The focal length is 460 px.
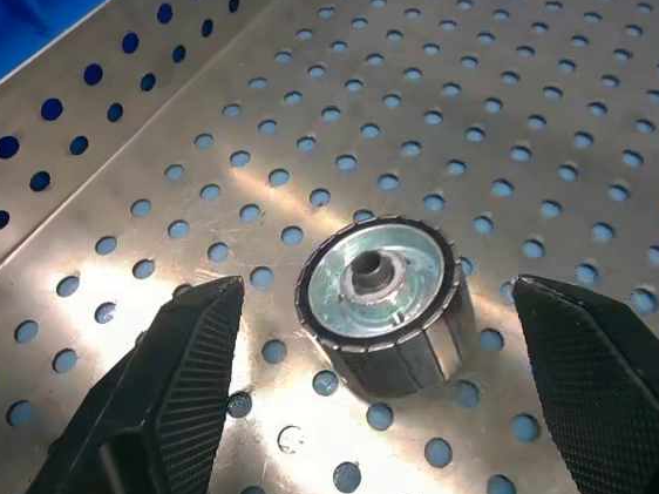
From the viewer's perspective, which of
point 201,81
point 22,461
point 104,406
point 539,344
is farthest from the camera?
point 201,81

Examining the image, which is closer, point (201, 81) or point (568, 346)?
point (568, 346)

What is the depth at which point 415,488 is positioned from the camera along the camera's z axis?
114mm

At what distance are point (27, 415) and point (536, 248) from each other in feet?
0.515

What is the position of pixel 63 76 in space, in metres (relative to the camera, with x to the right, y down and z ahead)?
(-0.087, -0.056, 0.147)

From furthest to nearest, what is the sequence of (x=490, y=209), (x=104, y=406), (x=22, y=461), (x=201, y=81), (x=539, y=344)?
(x=201, y=81) > (x=490, y=209) > (x=22, y=461) > (x=539, y=344) > (x=104, y=406)

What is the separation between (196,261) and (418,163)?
84 millimetres

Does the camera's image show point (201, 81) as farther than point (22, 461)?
Yes

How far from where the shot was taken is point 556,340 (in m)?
0.086

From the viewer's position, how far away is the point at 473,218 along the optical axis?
0.496 ft

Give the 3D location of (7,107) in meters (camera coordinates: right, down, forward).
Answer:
(-0.098, -0.042, 0.136)

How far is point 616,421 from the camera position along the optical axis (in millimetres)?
68

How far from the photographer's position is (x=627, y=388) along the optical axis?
0.214 ft

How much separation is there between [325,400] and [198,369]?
0.195 feet

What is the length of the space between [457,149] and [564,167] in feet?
0.121

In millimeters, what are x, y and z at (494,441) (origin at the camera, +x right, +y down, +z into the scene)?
(42, 50, 118)

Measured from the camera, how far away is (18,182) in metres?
0.148

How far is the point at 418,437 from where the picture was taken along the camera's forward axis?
119mm

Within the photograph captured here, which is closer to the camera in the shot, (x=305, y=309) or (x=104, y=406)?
(x=104, y=406)

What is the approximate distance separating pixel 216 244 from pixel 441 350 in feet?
0.272

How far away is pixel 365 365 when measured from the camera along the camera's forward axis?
10.7 centimetres

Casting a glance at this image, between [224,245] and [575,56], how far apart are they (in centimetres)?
16.0

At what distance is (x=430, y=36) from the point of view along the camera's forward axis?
19.7 centimetres
